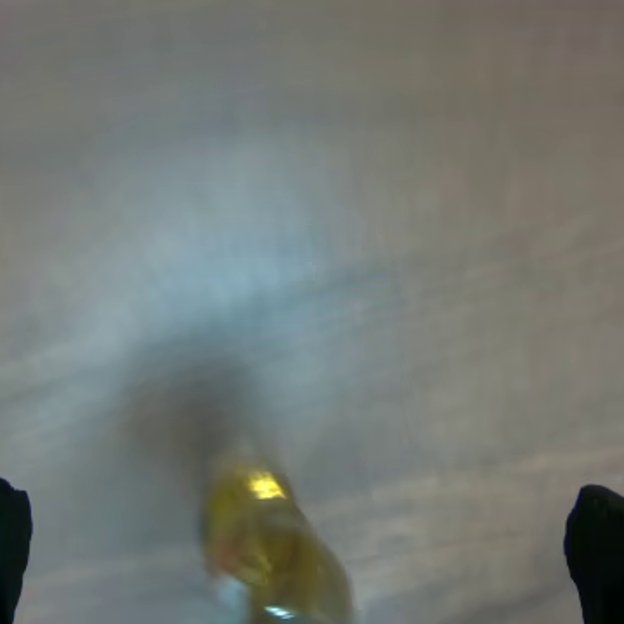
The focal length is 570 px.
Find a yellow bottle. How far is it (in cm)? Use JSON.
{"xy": [279, 579], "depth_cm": 28.5}
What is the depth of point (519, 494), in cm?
30.9
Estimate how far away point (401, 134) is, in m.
0.317
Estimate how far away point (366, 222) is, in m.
0.309
